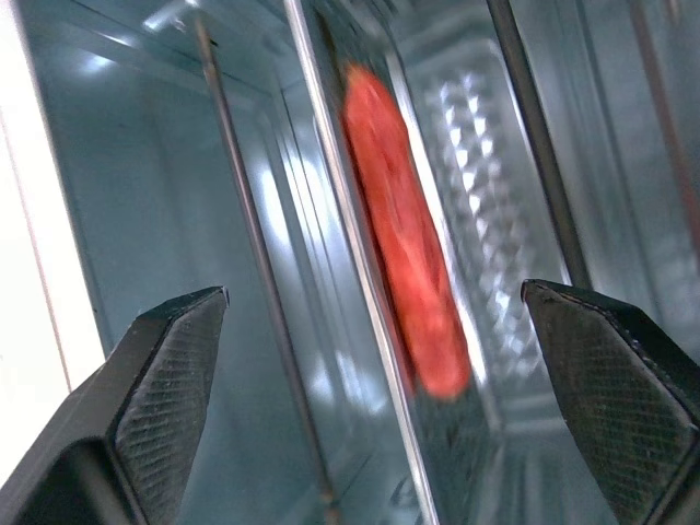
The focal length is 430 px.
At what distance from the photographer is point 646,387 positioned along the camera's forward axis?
2.43 inches

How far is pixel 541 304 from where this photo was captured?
9.4 cm

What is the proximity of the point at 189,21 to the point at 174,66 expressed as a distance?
3.0cm

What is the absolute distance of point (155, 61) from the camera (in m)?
0.205

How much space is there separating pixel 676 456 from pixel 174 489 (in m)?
0.076

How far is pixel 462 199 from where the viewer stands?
318 mm

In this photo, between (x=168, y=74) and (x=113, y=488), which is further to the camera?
(x=168, y=74)

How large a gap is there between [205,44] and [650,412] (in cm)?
22.1

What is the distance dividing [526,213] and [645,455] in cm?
26.0

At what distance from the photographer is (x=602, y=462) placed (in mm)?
73

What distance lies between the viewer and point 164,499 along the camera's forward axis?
6.8 centimetres

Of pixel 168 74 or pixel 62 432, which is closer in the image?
pixel 62 432

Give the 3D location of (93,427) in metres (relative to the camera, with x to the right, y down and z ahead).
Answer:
(-0.033, 0.022, 0.056)

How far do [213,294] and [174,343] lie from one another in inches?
0.95

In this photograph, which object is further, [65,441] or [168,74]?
[168,74]

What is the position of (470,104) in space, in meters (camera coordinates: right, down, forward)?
(0.091, -0.113, 0.309)

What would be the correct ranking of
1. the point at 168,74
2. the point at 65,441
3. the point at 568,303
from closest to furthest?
1. the point at 65,441
2. the point at 568,303
3. the point at 168,74

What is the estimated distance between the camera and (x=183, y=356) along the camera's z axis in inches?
2.97

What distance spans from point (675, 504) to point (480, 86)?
29.5 centimetres

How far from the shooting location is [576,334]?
0.080 meters

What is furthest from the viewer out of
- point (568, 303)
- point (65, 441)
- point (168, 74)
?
point (168, 74)

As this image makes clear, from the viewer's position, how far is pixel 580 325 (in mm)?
78

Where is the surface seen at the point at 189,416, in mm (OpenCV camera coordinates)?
(-28, 28, 78)
